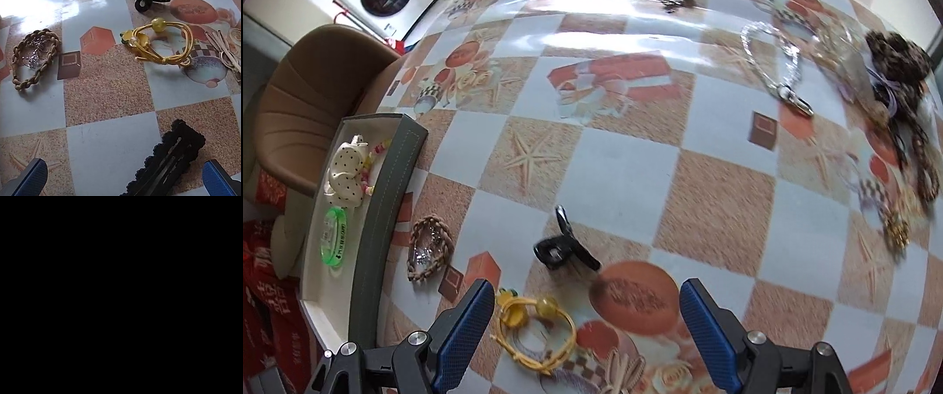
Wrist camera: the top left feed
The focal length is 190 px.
Depth reading at the black hair clip at 156,176? No need to be exact. Tell me briefly.
Close to 11 cm.
Estimate depth: the table at 109,108. No need to be exact. Tell me briefly.
About 14 cm.
How far into the scene is point 5,59, counting from the camera? No need to be exact. Tell me briefly.
16 cm.
